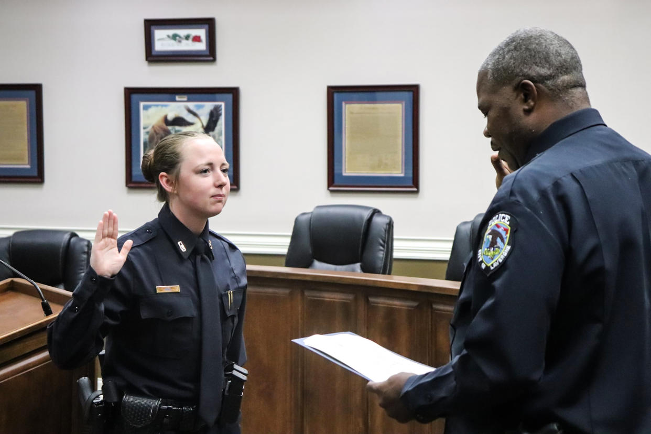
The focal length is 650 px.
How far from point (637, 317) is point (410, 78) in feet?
12.5

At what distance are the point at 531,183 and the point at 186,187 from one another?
1015mm

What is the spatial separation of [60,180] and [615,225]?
4.90 meters

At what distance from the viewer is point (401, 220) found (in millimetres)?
4809

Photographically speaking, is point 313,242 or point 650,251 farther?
point 313,242

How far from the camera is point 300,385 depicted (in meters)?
3.14

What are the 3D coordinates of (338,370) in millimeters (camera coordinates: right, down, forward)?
(63, 721, 3062)

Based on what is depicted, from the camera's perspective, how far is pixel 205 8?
16.2 ft

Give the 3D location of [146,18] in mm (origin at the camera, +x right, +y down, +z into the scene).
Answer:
(-1378, -1527, 5016)

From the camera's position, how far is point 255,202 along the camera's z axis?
4980mm

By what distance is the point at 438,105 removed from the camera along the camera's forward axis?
185 inches

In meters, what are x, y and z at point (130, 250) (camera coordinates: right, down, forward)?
(-0.51, 0.09, 1.72)

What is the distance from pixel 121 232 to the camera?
5141 millimetres

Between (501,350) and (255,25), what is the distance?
13.9 ft

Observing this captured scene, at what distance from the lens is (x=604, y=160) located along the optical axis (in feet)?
3.72

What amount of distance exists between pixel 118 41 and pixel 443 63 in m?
2.50

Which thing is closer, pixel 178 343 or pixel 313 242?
pixel 178 343

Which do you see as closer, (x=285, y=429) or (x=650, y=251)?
(x=650, y=251)

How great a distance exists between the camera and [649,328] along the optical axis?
1.11 meters

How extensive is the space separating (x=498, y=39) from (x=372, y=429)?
2.92m

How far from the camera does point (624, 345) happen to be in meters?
1.09

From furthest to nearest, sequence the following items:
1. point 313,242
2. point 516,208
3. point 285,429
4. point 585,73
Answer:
1. point 585,73
2. point 313,242
3. point 285,429
4. point 516,208

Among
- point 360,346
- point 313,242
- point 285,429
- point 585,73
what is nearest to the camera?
point 360,346
